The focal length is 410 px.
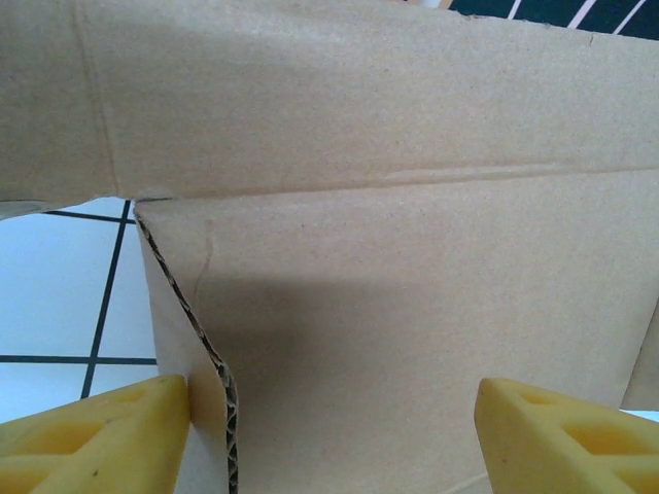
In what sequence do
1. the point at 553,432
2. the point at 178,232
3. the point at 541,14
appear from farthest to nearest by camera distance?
1. the point at 541,14
2. the point at 178,232
3. the point at 553,432

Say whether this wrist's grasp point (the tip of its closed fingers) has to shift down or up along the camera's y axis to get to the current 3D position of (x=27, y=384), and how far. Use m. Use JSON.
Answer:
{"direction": "down", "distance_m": 0.038}

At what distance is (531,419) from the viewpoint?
0.072 m

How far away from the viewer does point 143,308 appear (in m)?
0.258

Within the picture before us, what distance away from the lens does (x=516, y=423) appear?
0.076 m

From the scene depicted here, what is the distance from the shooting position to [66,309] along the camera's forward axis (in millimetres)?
243

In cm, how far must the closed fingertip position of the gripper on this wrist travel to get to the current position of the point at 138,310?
20.2

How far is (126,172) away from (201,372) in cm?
4.3

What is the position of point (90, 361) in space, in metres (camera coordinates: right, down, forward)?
(-0.136, 0.065, 0.232)

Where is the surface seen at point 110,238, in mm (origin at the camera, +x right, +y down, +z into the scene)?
(-148, -8, 277)

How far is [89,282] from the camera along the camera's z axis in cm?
25.6

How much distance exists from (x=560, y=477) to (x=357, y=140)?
0.082 meters

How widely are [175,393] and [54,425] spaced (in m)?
0.022

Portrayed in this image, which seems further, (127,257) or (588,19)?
(588,19)

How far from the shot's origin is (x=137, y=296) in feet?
0.855

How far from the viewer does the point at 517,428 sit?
7.6 centimetres

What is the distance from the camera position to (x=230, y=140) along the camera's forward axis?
0.088 m

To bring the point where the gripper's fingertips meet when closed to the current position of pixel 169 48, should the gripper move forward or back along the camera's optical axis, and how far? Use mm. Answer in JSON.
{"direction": "back", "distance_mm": 18}

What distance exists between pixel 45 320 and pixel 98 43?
22.0 centimetres

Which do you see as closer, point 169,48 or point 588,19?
point 169,48

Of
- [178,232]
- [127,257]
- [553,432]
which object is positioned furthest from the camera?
[127,257]

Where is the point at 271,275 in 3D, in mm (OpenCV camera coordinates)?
(-14, 7, 102)

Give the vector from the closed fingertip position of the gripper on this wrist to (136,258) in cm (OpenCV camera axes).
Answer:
(-13.1, -2.8, 18.2)

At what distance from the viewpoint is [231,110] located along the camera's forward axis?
8.6 cm

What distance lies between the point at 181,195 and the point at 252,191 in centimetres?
1.6

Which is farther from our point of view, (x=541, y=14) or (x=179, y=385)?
(x=541, y=14)
